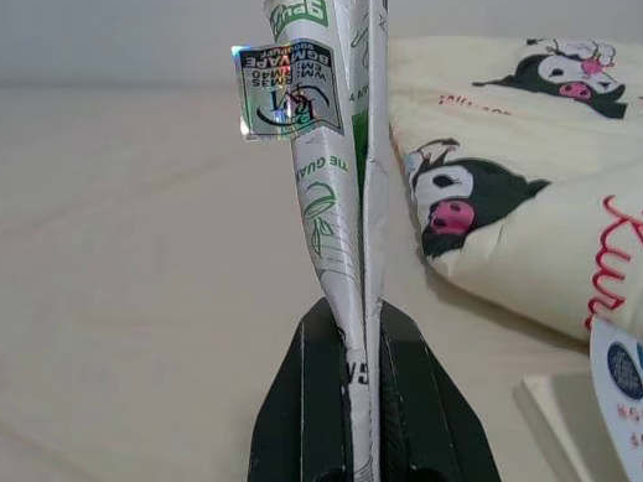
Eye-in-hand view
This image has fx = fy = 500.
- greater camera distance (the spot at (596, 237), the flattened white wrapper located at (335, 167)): the spot at (596, 237)
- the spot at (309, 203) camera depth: 97 mm
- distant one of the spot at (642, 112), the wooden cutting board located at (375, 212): not found
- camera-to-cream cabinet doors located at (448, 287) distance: not in this picture
